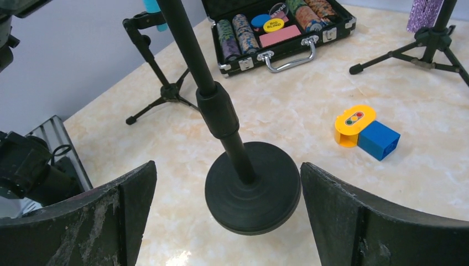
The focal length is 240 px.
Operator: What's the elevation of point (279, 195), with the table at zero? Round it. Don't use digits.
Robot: Nine centimetres
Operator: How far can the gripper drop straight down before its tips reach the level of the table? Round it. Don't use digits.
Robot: Twenty centimetres
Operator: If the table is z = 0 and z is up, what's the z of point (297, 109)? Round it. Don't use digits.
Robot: Zero centimetres
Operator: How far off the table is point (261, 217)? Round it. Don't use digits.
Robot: Nine centimetres
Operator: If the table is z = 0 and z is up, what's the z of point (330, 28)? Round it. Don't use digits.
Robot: Four centimetres
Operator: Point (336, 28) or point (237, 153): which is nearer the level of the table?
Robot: Point (336, 28)
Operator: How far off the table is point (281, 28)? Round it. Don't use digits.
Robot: Two centimetres
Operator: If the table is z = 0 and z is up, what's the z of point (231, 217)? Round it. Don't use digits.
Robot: Nine centimetres
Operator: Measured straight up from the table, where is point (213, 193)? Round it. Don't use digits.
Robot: Nine centimetres
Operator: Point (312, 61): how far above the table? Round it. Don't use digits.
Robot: Zero centimetres
